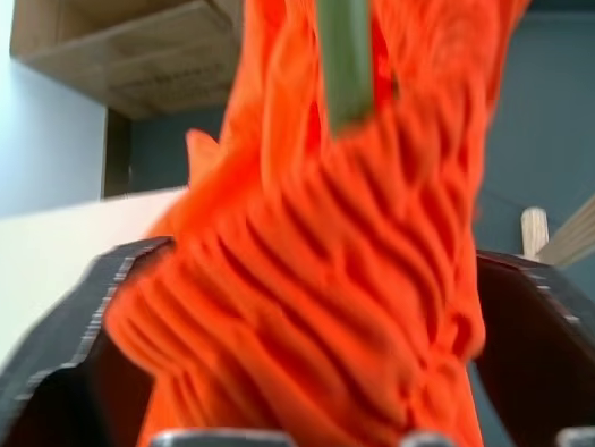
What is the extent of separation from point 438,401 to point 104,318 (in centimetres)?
4.9

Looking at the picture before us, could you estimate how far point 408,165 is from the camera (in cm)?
6.1

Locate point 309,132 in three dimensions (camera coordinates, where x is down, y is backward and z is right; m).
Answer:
(-0.015, -0.075, 0.002)

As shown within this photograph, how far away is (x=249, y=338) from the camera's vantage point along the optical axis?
0.060m

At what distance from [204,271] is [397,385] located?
0.030m

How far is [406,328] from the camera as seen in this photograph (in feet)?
0.204

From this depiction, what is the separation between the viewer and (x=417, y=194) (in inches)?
2.45

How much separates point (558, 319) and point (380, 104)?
40mm

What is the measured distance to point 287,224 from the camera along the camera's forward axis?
0.197 feet

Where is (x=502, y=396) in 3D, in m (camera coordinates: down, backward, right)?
(0.029, -0.076, 0.034)

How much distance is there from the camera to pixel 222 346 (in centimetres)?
6.0

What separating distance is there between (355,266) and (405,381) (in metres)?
0.017

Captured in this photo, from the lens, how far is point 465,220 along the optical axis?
6.6cm

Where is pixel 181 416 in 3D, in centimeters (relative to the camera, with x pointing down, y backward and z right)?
(2.8, -6.3, -1.7)

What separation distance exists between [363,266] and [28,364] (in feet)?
0.151

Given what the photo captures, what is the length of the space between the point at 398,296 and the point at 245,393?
2.4 cm

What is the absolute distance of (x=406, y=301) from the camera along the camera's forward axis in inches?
2.45

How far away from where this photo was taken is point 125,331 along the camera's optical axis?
6.1 centimetres
